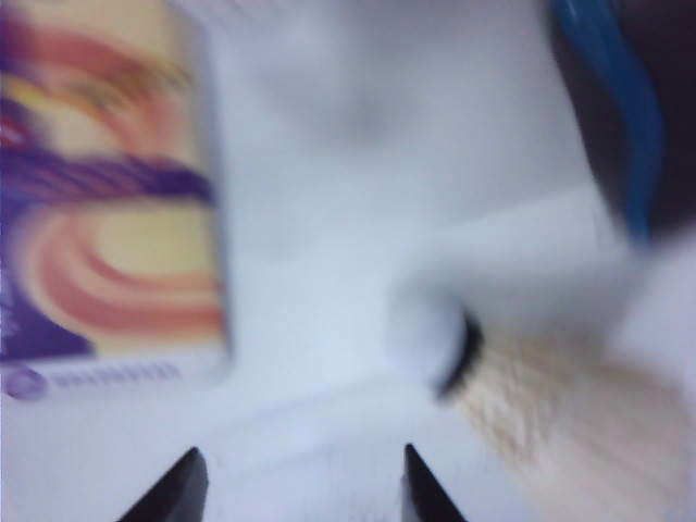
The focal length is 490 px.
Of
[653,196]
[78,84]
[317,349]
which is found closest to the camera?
[78,84]

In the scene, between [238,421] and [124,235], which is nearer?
[124,235]

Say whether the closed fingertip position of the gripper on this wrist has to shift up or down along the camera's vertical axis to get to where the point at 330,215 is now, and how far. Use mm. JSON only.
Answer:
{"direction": "up", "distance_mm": 50}

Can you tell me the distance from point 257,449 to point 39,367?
0.071 metres

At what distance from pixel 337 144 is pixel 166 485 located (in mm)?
93

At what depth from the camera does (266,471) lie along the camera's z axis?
0.173 meters

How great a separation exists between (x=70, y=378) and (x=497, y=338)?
0.136 meters

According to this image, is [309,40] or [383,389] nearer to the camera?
[309,40]

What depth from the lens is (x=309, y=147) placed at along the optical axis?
5.39 inches

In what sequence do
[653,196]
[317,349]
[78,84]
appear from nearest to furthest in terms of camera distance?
[78,84] < [653,196] < [317,349]

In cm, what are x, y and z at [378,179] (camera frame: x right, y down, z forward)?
(0.7, -2.3, 14.5)

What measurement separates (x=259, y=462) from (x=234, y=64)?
0.128 m

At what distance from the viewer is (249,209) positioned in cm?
13.9

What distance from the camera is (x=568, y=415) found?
0.196 meters

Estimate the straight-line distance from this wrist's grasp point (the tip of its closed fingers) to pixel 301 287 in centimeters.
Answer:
6.3

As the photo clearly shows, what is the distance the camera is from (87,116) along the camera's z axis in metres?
0.118

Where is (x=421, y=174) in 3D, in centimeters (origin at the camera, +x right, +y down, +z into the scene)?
(2.0, -2.5, 14.7)

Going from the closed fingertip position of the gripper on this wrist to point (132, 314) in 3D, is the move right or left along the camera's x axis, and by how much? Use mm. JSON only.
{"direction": "left", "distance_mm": 53}

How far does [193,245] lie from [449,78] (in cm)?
8.5

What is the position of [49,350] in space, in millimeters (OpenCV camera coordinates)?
(-84, 25, 137)

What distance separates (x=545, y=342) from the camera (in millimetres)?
181

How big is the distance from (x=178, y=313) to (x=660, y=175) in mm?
138

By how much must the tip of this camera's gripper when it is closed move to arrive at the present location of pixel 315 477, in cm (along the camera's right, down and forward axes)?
(-0.5, 4.2, 8.3)

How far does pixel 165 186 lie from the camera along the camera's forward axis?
0.128m

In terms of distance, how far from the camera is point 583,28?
12.0 centimetres

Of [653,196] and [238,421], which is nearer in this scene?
[653,196]

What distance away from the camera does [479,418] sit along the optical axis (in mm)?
186
